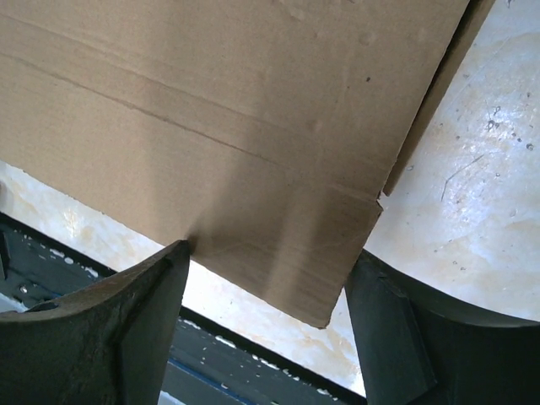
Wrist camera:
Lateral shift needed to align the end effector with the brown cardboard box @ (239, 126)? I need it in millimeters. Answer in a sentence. Laterally, the brown cardboard box lies away from the gripper tips by 7 millimetres left.
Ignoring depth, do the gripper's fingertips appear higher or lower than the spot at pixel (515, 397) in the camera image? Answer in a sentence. In the camera image, the gripper's fingertips appear higher than the spot at pixel (515, 397).
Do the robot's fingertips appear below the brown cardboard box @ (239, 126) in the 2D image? Yes.
